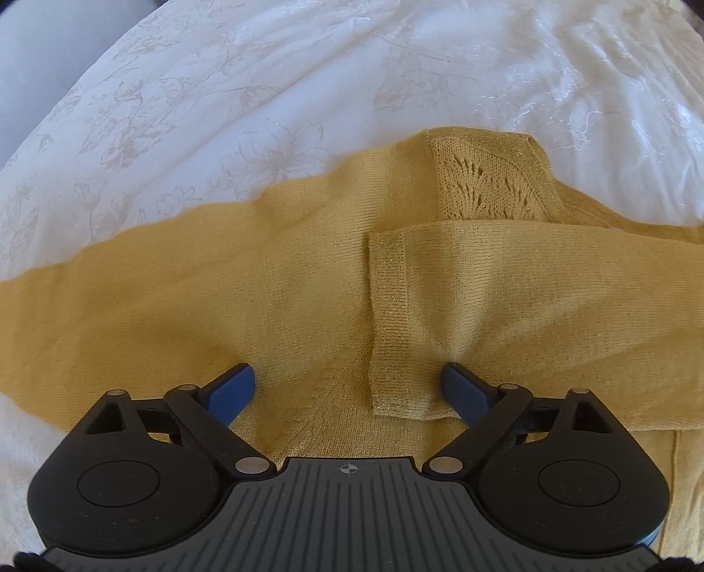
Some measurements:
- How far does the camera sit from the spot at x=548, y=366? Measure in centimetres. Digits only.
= 11.4
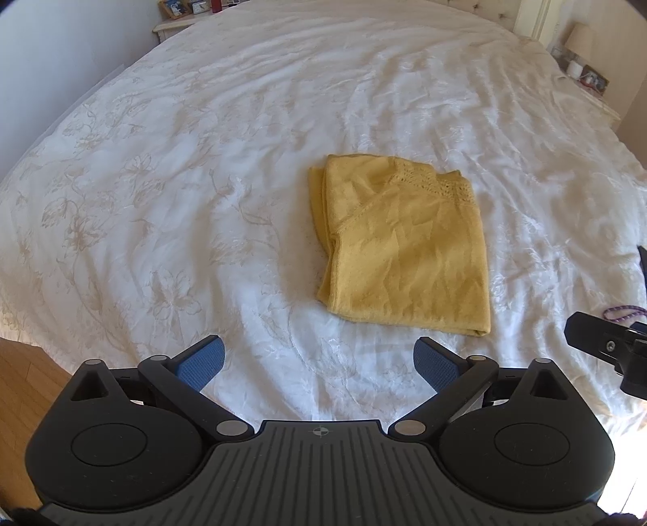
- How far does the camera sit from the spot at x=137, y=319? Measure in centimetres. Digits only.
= 28.0
